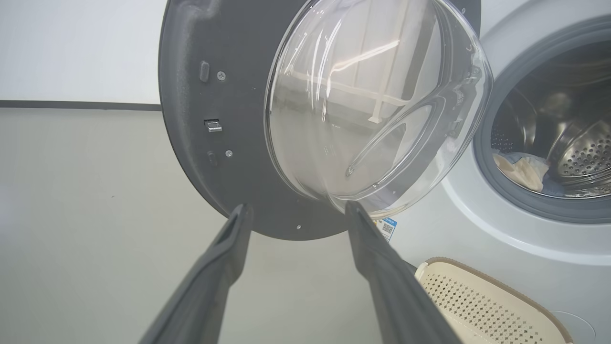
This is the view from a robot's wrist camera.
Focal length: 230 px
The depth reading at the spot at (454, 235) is 53.0 centimetres.
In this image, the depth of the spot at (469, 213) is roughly 50.0 centimetres.
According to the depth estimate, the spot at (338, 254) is 67.1 centimetres from the camera.
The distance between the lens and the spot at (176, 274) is 55.4 centimetres.
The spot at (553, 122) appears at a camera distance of 57.7 centimetres.
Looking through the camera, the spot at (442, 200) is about 51.8 centimetres away.
